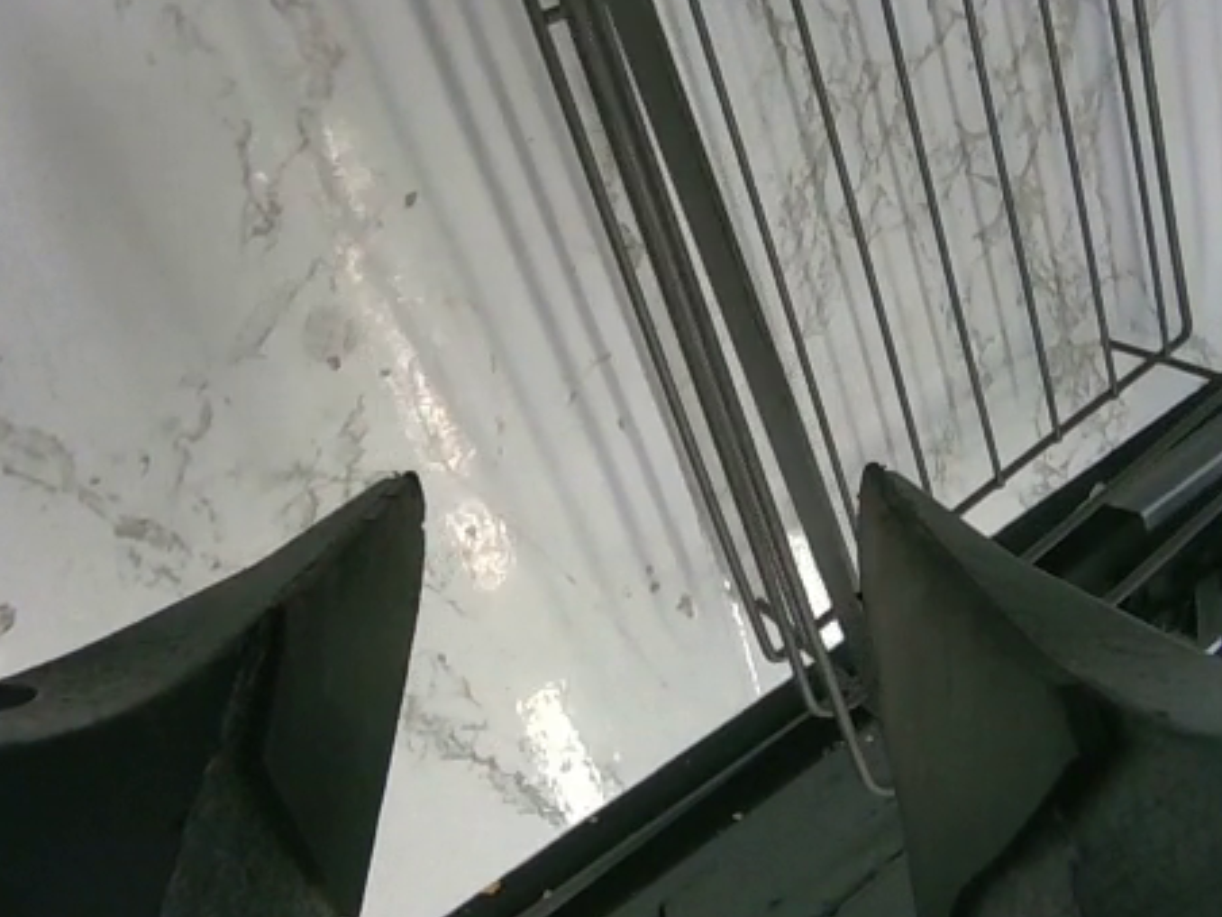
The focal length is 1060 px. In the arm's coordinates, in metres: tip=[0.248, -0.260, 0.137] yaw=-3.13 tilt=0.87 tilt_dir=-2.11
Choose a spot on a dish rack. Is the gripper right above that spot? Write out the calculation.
Dish rack: at (896, 215)
Going straight down, the gripper lands at: (373, 370)
Offset right in the picture ≈ 0.167 m
Offset up in the picture ≈ 0.033 m
Picture right, in the arm's axes = (cos(yaw), sin(yaw)) = (cos(-3.13), sin(-3.13)) = (-1.000, -0.012)
Picture up, in the arm's axes = (-sin(yaw), cos(yaw)) = (0.012, -1.000)
Move = offset right × picture right + offset up × picture up = 0.167 × (-1.000, -0.012) + 0.033 × (0.012, -1.000) = (-0.167, -0.035) m
Target = tip + move = (0.248, -0.260) + (-0.167, -0.035) = (0.081, -0.295) m
Distance to move = √((-0.167)² + (-0.035)²) = 0.171 m
Lined up (within 0.02 m)? 0.171 ≥ 0.02, so no
